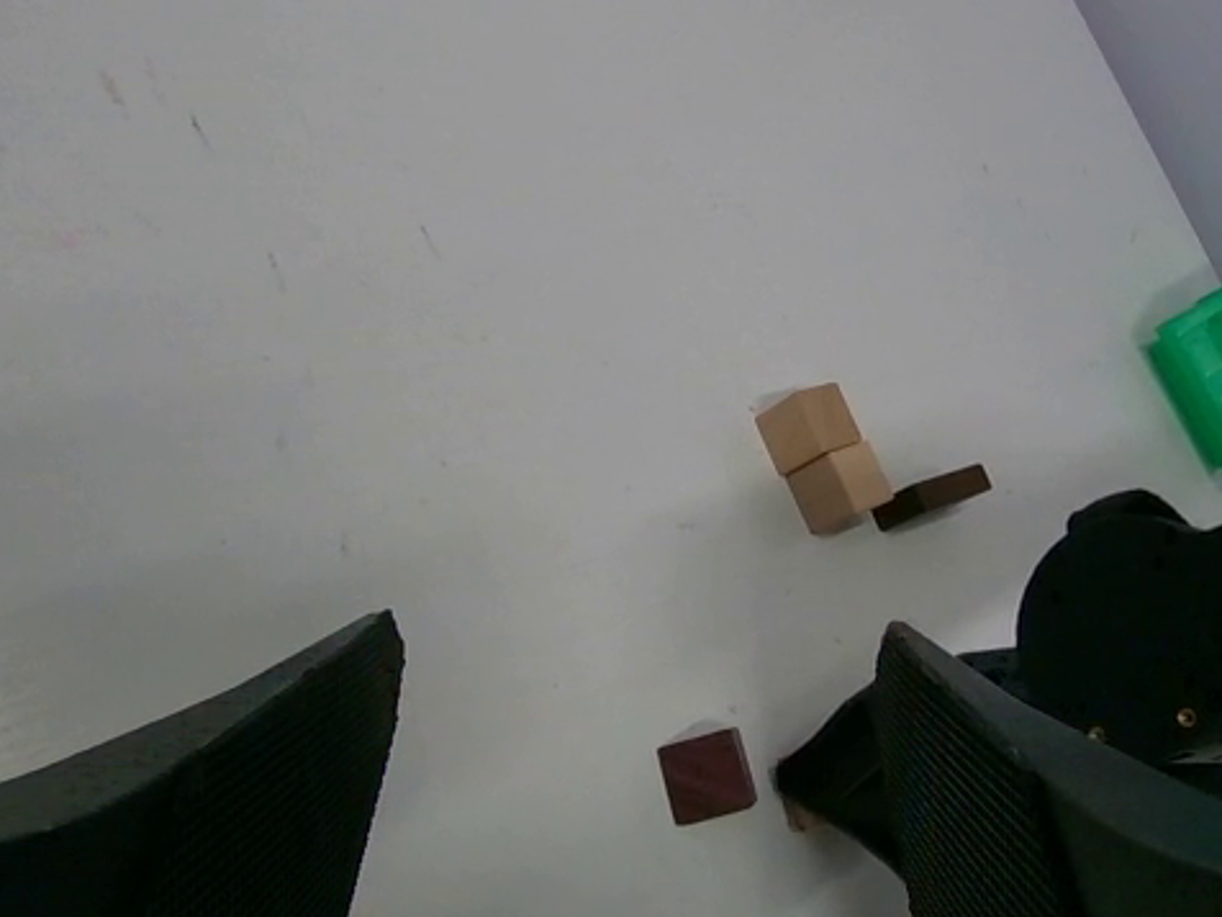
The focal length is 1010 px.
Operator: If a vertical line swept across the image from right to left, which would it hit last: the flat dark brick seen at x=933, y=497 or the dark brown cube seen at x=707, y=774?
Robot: The dark brown cube.
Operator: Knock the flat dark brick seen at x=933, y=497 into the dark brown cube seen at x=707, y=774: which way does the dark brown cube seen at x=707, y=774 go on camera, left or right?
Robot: Left.
